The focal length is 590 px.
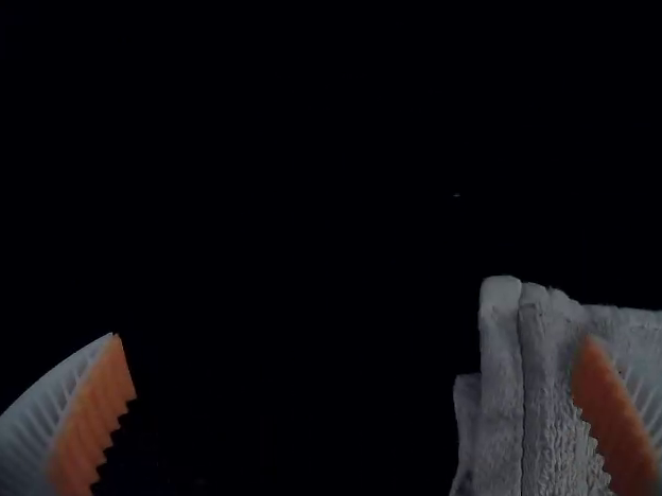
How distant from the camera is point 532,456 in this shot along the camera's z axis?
0.449 feet

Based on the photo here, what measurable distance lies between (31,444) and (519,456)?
11.7 cm

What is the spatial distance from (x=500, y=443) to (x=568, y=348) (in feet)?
0.116

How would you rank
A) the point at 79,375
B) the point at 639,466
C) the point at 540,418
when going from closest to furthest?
the point at 639,466, the point at 79,375, the point at 540,418

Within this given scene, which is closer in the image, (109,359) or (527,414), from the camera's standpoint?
(109,359)

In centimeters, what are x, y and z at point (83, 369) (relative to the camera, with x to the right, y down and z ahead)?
(-5.0, 2.4, 10.5)

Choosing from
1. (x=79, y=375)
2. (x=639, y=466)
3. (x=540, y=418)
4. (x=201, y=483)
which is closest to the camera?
(x=639, y=466)

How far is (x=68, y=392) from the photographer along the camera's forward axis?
9.9cm

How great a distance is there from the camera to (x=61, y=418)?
93mm

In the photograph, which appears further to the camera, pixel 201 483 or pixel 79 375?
pixel 201 483

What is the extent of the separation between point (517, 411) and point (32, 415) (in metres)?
0.117

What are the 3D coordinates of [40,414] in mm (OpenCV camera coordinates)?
(-55, 31, 92)

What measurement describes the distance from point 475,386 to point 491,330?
16 millimetres

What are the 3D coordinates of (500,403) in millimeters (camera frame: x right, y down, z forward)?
(44, 41, 143)

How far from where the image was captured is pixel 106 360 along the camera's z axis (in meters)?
0.111

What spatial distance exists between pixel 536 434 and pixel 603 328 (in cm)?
4.6

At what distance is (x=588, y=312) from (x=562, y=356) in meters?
0.023

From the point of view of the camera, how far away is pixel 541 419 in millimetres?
139

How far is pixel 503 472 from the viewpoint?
137mm

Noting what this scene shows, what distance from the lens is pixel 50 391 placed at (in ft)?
0.320

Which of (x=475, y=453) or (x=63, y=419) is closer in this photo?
(x=63, y=419)

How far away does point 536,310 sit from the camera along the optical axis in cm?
15.6

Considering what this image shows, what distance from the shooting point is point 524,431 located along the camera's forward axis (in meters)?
0.139
